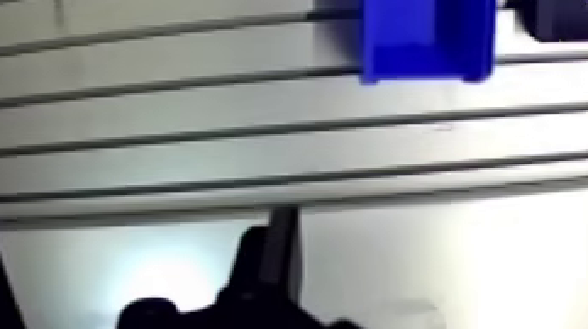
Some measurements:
How far from the camera would you say point [73, 241] is? Round it.
Answer:
63 centimeters
How far from the camera would you say point [576, 134] is? Round it.
Answer:
58 centimeters
What's the distance to point [114, 82] from the camera position? Round it.
Answer:
57 centimeters
Could you check if point [66, 314] is closer to the camera than 50 centimeters?
Answer:
no
What's the distance from my viewpoint to point [551, 66]? Round it.
Answer:
55 centimeters
What is the depth value of point [122, 214]? Round it.
Answer:
63 centimeters
What distance is point [519, 161] from the camera at? Round it.
Answer:
59 centimeters
